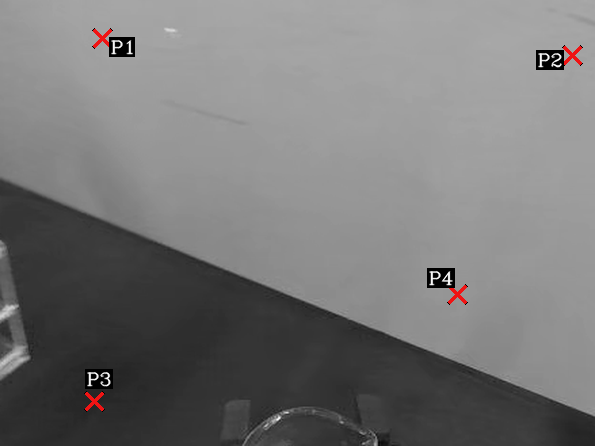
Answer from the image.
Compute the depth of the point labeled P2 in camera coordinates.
That's 45.4 centimetres.
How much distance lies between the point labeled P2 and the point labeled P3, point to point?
They're about 44.8 centimetres apart.
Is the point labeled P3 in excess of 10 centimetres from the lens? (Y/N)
Y
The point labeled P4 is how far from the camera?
Roughly 62.5 centimetres from the viewpoint.
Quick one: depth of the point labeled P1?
About 65.0 centimetres.
